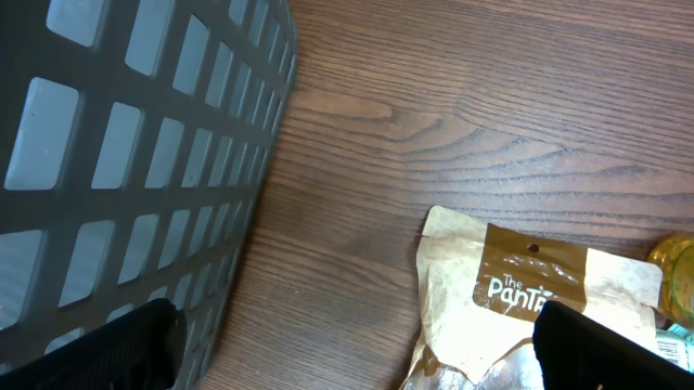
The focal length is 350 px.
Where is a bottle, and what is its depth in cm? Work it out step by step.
Position in the image: (670, 255)
Opposite edges: (670, 236), (670, 319)
Span in the image = 319 - 236 = 83 px
True span ≈ 5.6 cm
Distance from the camera = focal length · true span / span in the image = 350 · 5.6 / 83 = 23.6 cm
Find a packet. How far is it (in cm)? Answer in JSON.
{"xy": [492, 271], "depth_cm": 24.1}
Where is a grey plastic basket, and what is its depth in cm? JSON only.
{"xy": [148, 81], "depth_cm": 12.6}
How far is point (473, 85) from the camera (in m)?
0.269
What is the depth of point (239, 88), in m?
0.191
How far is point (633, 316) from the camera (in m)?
0.227
